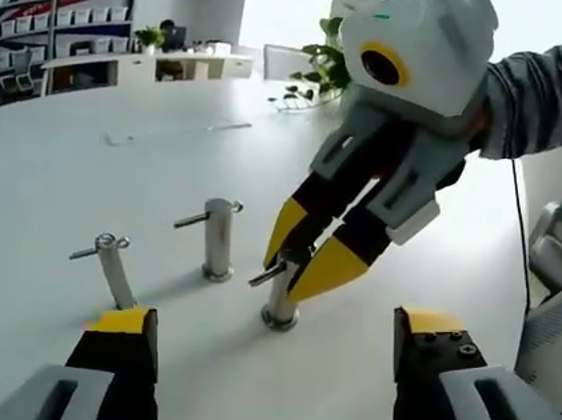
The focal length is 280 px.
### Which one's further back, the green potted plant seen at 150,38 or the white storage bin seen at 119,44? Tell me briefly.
The white storage bin sits farther back.

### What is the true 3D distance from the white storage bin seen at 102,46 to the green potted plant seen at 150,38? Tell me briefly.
Estimated: 2014 millimeters.

